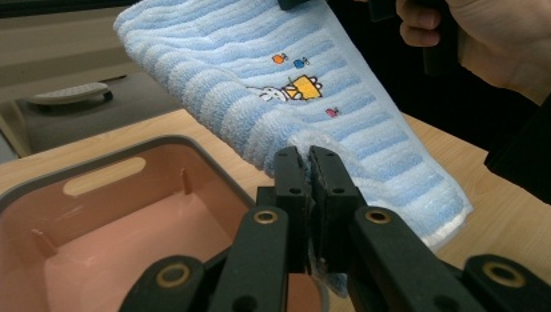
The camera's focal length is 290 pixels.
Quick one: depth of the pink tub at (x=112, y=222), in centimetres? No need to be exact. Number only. 35
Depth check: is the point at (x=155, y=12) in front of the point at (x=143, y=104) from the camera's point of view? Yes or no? Yes.
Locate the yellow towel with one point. Not in this picture.
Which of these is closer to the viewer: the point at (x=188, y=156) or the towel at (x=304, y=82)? towel at (x=304, y=82)
